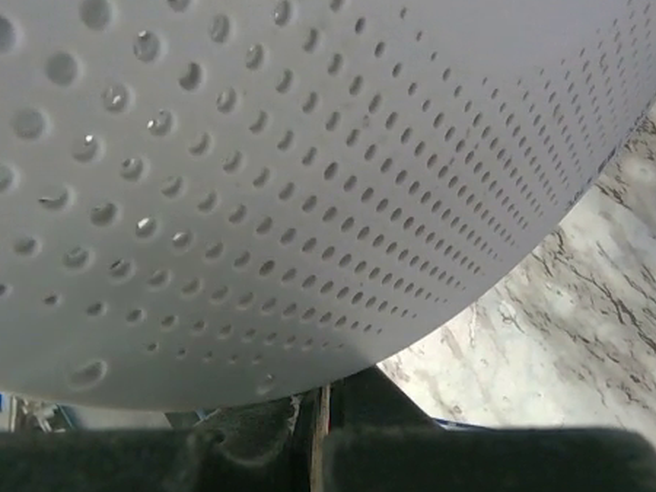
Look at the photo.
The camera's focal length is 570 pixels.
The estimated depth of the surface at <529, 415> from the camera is 8.5 in.
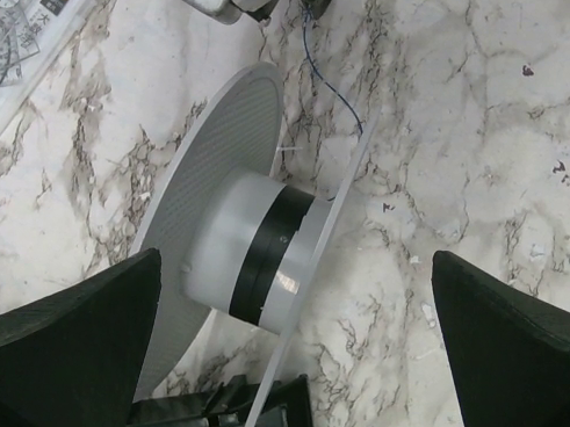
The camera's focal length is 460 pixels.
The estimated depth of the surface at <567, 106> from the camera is 13.3 in.
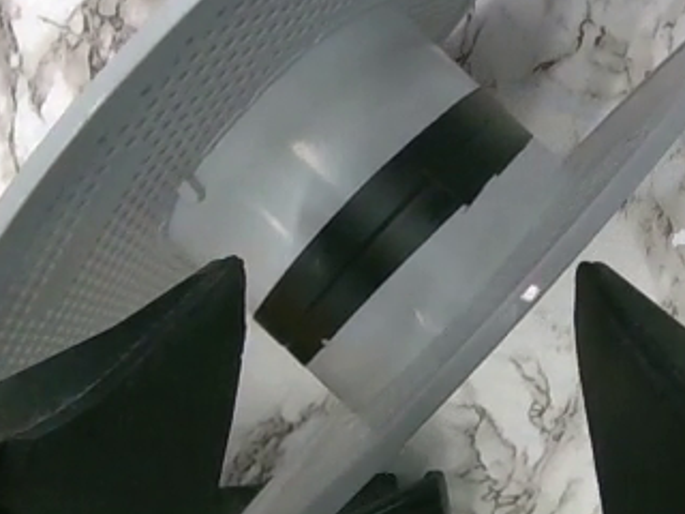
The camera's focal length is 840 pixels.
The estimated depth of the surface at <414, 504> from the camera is 11.7 in.
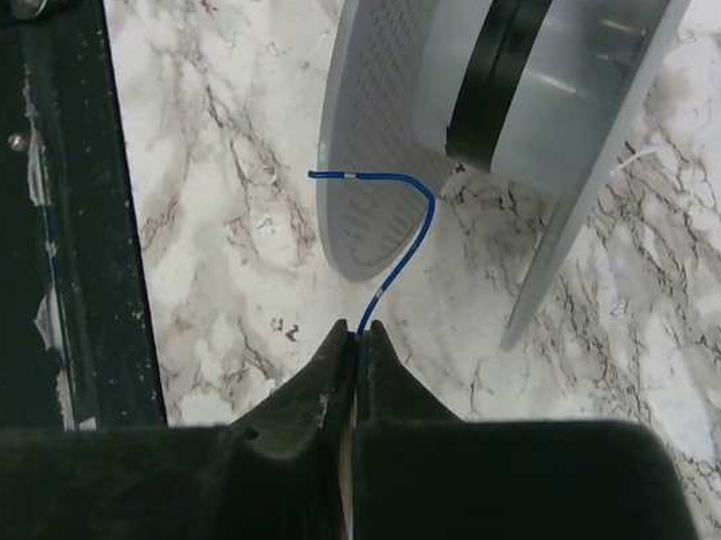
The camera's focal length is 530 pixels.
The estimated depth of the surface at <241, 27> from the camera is 13.4 in.
